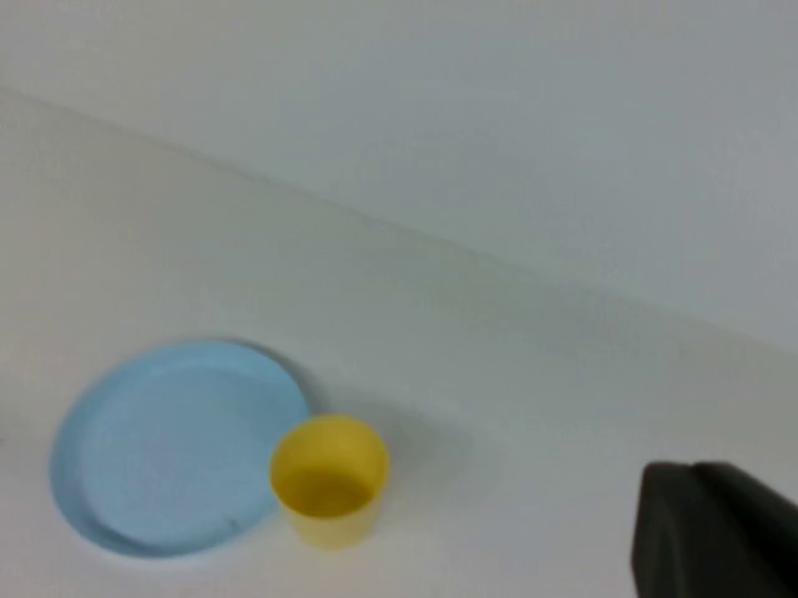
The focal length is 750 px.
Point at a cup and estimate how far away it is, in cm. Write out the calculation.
Pixel: (331, 479)
Opposite edges: (310, 543), (343, 415)
Size in the image = sqrt((343 - 310)^2 + (543 - 415)^2) = 132 px
True size ≈ 8.9 cm
Depth = focal length * true size / size in the image = 750 * 8.9 / 132 = 50.6 cm
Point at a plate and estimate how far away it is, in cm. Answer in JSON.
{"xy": [176, 446], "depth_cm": 57.0}
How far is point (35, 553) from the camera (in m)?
0.520
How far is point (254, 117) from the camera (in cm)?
74.0
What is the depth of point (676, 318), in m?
0.670
